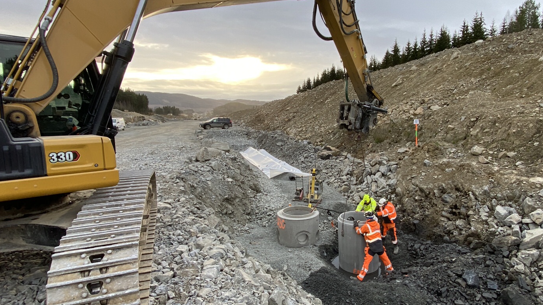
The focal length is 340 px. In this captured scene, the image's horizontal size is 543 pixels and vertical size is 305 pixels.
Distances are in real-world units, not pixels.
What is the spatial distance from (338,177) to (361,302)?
6.58 m

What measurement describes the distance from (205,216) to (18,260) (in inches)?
116

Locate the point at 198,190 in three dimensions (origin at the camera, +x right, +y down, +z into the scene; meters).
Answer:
(-1.58, 0.85, 7.77)

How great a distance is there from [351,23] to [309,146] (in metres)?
8.80

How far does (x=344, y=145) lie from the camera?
13.7 m

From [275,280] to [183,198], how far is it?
2750mm

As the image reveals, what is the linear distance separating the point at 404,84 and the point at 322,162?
22.4 ft

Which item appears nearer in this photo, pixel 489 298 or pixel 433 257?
pixel 489 298

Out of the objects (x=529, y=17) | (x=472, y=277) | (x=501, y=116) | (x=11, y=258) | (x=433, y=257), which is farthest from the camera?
(x=529, y=17)

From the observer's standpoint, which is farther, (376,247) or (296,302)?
(376,247)

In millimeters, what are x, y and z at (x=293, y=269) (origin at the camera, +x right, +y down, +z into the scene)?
(416, 2065, 5909)

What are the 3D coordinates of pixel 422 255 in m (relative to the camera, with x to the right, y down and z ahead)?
(2.89, 1.97, 6.13)

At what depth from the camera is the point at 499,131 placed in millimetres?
8113

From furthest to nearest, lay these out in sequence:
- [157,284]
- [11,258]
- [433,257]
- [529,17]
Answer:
1. [529,17]
2. [433,257]
3. [11,258]
4. [157,284]

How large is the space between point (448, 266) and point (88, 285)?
16.9ft

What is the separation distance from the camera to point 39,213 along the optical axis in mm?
3582

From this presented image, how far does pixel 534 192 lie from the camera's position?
5887 millimetres

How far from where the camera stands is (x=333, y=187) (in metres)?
10.8

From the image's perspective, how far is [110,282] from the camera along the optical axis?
2.52m

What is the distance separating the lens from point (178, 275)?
11.9ft

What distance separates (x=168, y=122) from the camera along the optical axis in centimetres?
4642

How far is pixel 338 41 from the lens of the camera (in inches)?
289

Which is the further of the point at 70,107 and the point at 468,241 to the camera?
the point at 468,241
